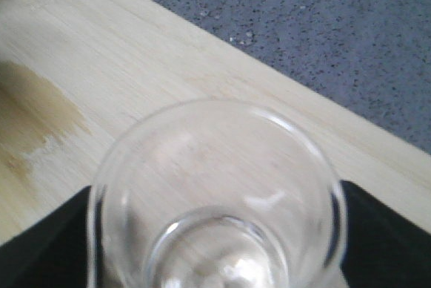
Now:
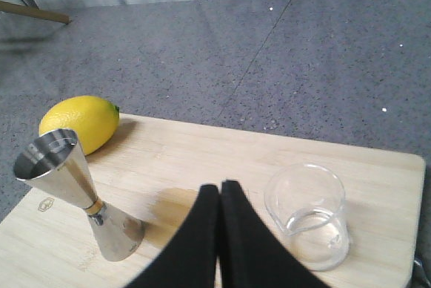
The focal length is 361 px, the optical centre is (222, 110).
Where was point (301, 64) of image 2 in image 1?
out of view
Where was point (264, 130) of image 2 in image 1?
[229, 41]
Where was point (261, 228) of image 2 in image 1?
on the gripper
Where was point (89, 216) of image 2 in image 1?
out of view
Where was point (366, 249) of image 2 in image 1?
out of view
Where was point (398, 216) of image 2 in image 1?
out of view
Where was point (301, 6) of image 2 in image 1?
out of view
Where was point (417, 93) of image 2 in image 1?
out of view
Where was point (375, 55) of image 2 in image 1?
out of view
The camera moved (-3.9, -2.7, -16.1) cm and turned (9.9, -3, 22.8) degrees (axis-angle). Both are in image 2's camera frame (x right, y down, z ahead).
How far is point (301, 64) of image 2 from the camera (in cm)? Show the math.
Same point in image 1: out of view, so can't triangulate
Depth by eye ≈ 45.9 cm
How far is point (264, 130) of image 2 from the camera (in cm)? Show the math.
Same point in image 1: (229, 41)
Lens distortion: small
Corrected for the turn = (229, 41) rotated by (-9.9, 3, -22.8) degrees = (232, 102)
Disparity in x = 232 − 264 = -32 px
Pixels from centre = 232 − 222 = 10 px
Depth = (focal length × move right − pixels from centre × move ahead) / disparity = (361 × (-3.9) − 10 × (-16.1)) / (-32) = (-1407.9 − (-161)) / (-32) = -1246.9 / (-32) = 39.0 cm
